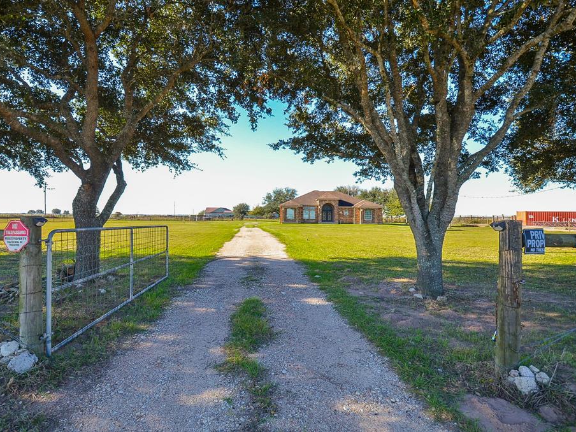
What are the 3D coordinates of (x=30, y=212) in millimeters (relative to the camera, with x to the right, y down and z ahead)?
(-51307, -660, 52255)

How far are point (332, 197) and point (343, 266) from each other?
38350mm

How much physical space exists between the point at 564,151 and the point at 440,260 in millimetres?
5988

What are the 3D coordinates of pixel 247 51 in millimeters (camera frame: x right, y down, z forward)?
(-1014, -4055, 6717)

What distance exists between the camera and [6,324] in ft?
12.1

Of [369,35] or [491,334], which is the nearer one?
[491,334]

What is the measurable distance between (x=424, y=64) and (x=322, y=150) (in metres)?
3.43

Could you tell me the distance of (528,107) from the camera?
6514 millimetres

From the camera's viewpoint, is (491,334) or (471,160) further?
(471,160)

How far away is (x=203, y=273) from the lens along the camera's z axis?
831 cm

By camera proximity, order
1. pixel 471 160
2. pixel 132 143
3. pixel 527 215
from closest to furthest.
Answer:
pixel 471 160, pixel 132 143, pixel 527 215

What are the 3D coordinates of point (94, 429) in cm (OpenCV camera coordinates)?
(-157, 173, 214)

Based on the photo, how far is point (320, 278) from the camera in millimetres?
7795

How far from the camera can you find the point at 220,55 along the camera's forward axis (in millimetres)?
7208

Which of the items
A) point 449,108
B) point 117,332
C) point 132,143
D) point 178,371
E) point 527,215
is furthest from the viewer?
point 527,215

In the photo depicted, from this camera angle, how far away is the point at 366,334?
415cm

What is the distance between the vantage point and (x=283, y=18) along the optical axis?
20.4 feet

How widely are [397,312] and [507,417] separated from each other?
2668mm

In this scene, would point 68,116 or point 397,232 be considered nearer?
point 68,116

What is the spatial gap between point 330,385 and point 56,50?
33.6 ft

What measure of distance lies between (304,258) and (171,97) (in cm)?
767

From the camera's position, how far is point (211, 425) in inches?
88.3

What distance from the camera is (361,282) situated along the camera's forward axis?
24.3 ft
